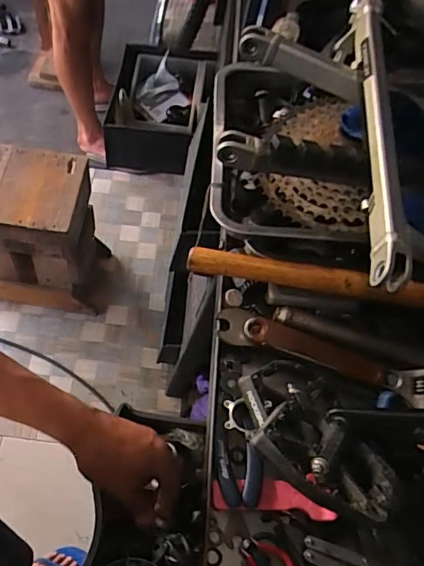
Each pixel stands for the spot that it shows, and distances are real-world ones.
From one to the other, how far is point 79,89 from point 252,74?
113.6cm

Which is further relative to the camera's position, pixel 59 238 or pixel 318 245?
pixel 59 238

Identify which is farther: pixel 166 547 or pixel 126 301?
pixel 126 301

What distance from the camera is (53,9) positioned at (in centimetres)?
141.4

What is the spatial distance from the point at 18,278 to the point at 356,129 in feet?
3.723

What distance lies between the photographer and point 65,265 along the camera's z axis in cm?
134.5

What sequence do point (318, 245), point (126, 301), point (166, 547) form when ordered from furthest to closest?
1. point (126, 301)
2. point (318, 245)
3. point (166, 547)

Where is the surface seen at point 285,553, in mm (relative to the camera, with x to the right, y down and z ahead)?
(66, 259, 437)

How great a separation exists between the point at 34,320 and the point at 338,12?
3.564 feet

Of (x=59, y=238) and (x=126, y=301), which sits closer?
(x=59, y=238)

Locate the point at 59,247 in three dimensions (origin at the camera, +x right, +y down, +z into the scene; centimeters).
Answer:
(-40.0, -7.5, 121.3)

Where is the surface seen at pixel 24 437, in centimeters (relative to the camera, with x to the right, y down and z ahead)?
(-52.7, 43.7, 123.0)

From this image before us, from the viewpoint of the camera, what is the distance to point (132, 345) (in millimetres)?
1454

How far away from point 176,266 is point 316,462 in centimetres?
50.5

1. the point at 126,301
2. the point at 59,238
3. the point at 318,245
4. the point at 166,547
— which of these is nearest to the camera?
the point at 166,547

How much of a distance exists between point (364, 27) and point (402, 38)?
11.74 inches

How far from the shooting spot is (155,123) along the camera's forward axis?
1235mm

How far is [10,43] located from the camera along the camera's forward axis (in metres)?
2.028

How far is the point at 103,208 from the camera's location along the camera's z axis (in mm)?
1723

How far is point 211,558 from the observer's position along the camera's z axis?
1.411 feet

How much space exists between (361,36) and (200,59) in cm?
76.2

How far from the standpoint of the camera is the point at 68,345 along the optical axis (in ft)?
4.659

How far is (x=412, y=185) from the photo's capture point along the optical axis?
0.552 metres
